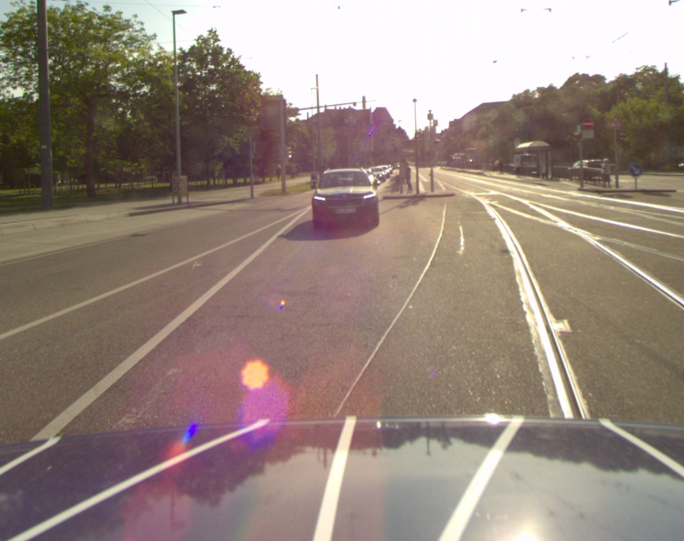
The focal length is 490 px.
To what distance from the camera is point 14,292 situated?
7.80m

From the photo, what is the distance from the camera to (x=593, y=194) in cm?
1973

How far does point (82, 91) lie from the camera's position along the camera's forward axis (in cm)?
2447

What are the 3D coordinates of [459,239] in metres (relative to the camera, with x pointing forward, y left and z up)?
(10.26, -2.44, 0.66)

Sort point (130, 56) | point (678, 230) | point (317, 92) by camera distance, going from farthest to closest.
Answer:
point (317, 92) > point (130, 56) > point (678, 230)

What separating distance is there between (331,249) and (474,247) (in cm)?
290

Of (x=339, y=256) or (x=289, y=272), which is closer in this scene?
(x=289, y=272)

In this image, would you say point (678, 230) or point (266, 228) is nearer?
point (678, 230)

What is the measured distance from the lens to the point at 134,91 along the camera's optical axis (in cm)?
2786

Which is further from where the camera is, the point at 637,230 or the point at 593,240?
the point at 637,230

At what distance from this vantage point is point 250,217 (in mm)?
18141

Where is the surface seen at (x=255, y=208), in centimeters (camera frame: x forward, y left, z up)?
(2174, 378, 276)

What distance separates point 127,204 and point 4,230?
36.5ft

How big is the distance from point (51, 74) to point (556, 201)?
26.2 metres

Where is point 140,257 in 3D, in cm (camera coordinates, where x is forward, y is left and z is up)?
(1056, 419, 33)

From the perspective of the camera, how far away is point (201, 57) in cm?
3316

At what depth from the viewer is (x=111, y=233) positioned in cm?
1436

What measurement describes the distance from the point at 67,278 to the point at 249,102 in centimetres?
3149

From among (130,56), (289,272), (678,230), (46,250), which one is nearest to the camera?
(289,272)

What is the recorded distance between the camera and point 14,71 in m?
28.9

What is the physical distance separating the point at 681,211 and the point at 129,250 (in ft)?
47.4

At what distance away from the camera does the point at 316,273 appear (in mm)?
8137

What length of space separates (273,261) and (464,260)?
345 cm
